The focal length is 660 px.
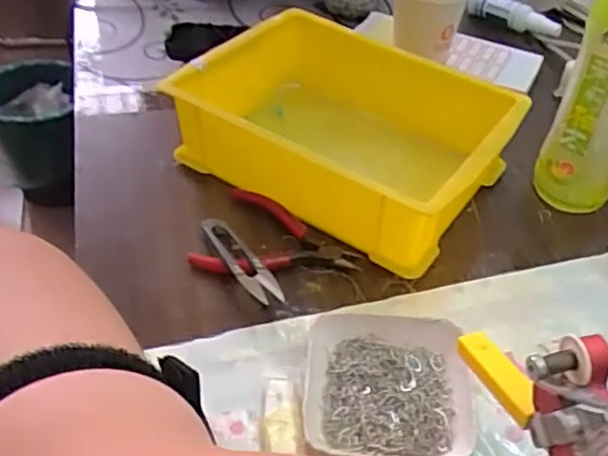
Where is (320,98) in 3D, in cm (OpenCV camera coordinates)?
(1.6, -12.3, 62.2)

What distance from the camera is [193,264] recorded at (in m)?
0.469

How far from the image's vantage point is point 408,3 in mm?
623

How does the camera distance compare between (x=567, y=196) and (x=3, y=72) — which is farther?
(x=3, y=72)

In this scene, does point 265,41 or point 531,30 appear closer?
point 265,41

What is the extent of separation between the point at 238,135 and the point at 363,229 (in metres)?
0.114

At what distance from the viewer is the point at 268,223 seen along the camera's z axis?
50.1cm

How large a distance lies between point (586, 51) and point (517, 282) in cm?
17.5

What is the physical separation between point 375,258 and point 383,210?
0.179 ft

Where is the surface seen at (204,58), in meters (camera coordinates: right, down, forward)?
(-0.083, -0.143, 0.562)

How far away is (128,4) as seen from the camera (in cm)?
75.8

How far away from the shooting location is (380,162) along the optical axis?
0.609 m

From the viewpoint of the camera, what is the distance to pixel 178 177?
54.8 cm

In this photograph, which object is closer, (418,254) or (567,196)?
(418,254)

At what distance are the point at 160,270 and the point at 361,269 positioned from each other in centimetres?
14.5

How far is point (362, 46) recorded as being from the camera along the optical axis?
57.9 cm

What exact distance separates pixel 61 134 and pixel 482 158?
95.9cm

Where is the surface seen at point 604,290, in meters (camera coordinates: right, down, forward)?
(0.221, 0.046, 0.468)

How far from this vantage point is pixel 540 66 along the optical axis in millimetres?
688

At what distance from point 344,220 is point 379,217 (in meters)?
0.037

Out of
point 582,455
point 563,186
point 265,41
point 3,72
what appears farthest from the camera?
point 3,72

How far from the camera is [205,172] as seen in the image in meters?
0.544

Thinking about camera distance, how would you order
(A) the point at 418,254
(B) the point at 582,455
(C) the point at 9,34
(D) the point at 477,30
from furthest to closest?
(C) the point at 9,34, (D) the point at 477,30, (A) the point at 418,254, (B) the point at 582,455
